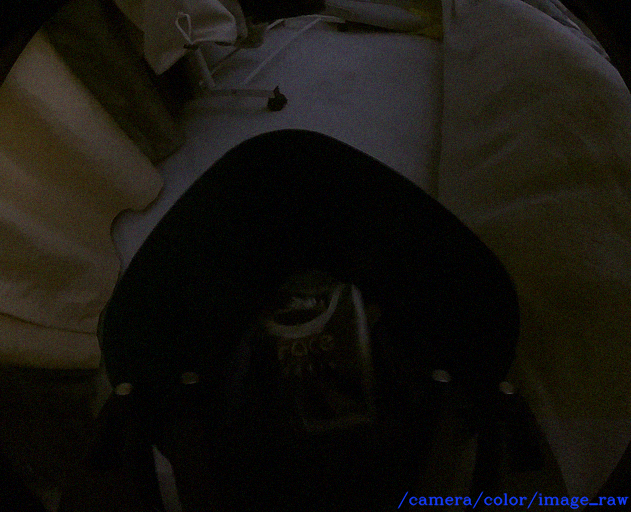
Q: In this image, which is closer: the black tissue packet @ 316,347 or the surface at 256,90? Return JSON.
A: {"estimate": "black tissue packet @ 316,347"}
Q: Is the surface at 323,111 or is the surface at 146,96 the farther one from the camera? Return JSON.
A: {"estimate": "surface at 323,111"}
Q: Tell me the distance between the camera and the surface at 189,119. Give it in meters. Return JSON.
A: {"estimate_m": 0.520}
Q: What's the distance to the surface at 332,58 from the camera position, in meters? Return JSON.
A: {"estimate_m": 0.568}
